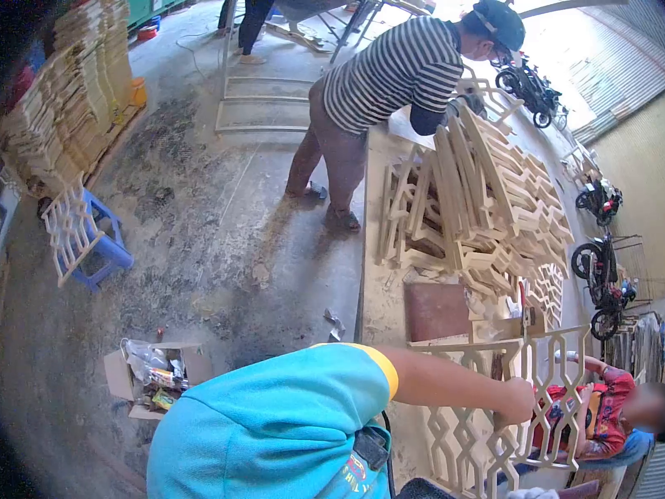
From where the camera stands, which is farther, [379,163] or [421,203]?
[379,163]

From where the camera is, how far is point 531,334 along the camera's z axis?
0.57 meters

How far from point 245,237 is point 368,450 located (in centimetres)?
136.0

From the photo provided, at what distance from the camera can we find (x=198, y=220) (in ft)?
4.42

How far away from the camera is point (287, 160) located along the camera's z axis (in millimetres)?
1674

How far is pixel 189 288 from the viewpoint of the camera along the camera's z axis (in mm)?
1207

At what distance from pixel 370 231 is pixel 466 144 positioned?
0.34 m

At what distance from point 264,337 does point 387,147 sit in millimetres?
1045

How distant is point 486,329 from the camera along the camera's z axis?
25.86 inches

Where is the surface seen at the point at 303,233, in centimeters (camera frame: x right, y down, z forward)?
(-17.1, -9.5, 151.7)

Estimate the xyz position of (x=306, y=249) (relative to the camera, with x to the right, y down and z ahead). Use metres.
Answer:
(-0.151, -0.002, 1.498)

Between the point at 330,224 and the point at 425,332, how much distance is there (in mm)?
1091

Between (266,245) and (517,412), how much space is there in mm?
1373

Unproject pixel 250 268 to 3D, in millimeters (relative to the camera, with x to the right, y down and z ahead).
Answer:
(-449, 101, 1347)

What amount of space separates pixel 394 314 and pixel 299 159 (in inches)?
41.21

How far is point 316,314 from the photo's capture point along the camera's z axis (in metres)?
1.37

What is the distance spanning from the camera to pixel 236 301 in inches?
49.57

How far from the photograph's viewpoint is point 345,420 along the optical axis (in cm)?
16.8

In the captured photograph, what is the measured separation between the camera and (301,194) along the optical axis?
154.2 centimetres
